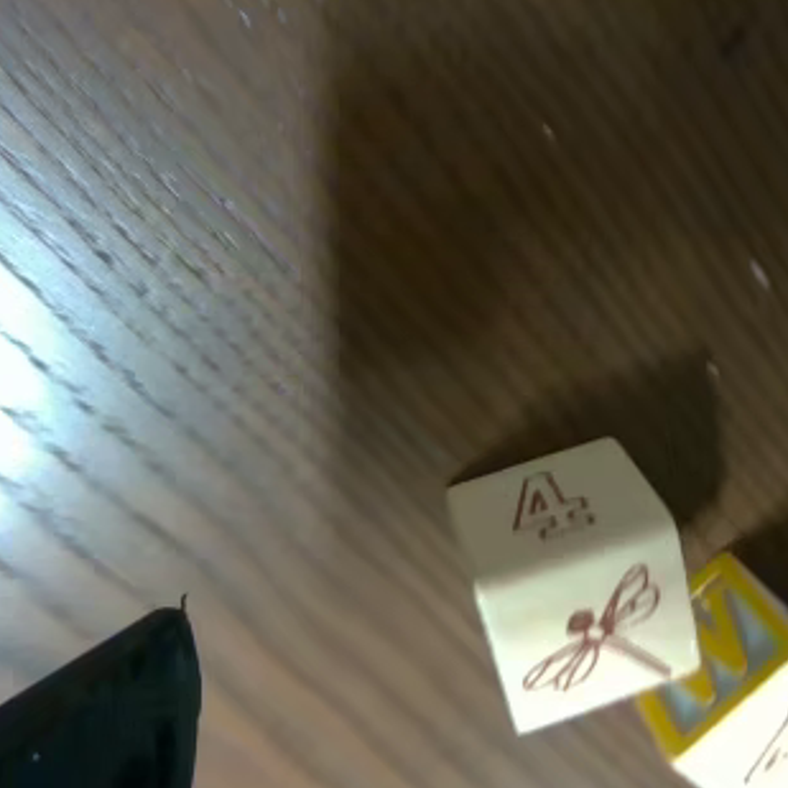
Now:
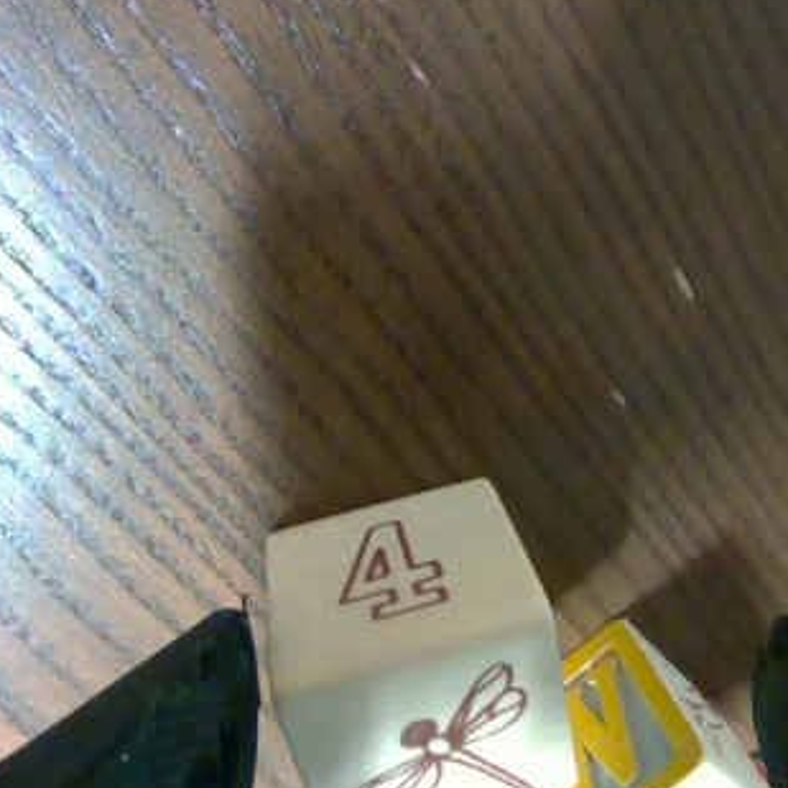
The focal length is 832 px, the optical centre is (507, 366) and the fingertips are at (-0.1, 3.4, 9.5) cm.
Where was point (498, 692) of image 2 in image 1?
[638, 588]
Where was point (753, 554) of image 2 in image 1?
out of view
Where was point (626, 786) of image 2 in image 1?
[737, 678]
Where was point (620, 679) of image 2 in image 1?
[728, 599]
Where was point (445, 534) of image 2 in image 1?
[584, 478]
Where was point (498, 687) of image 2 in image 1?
[638, 584]
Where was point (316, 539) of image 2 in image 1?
[485, 488]
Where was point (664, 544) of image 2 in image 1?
[756, 490]
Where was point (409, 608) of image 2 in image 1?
[566, 530]
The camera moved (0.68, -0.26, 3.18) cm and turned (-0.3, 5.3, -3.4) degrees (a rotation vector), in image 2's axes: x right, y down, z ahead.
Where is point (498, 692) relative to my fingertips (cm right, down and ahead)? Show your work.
Same point in image 1: (638, 588)
Lens distortion: small
Corrected for the turn = (638, 588) rotated by (0.3, -5.3, 3.4) degrees = (547, 586)
Parallax in y = 586 - 692 = -106 px
Pixels from centre = 586 - 366 = 220 px
Depth = (focal length * move down - pixels from centre * move ahead) / parallax = (832 * (-0.26) - 220 * 3.18) / (-106) = (-216.32 - 699.6) / (-106) = -915.92 / (-106) = 8.6 cm
Right of the camera = (x - centre x) * depth / focal length = (498 - 507) * 8.6 / 832 = -0.1 cm
Down from the camera = (y - centre y) * depth / focal length = (692 - 366) * 8.6 / 832 = 3.4 cm
From the fingertips = (right, down, depth) - fingertips = (-0.1, 3.4, 8.6) - (-0.1, 3.4, 9.5) = (0.0, 0.0, -0.9) cm
Would the fingertips close on that exact spot? yes
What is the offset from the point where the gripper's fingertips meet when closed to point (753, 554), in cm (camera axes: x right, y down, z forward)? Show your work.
Same point in image 1: out of view, so can't triangulate
Estimated depth ~ 13.4 cm
Right of the camera = (x - centre x) * depth / focal length = (753 - 507) * 13.4 / 832 = 4.0 cm
Down from the camera = (y - centre y) * depth / focal length = (554 - 366) * 13.4 / 832 = 3.0 cm
From the fingertips = (right, down, depth) - fingertips = (4.0, 3.0, 13.4) - (-0.1, 3.4, 9.5) = (4.1, -0.4, 3.9) cm
Would the fingertips close on that exact spot? no
